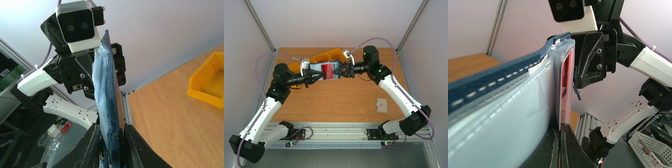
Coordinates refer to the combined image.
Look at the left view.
1. If I wanted my jaws lined up with the card holder near x=106, y=94, how far would I slide sideways?
0.3 cm left
2. Tell me whether the card holder near x=106, y=94 is above or below the gripper axis in the wrist view, and how far.
A) 3.4 cm up B) 3.4 cm down
A)
3. From where this photo was taken, how far away is the card holder near x=106, y=94?
A) 7.5 cm B) 11.4 cm
A)
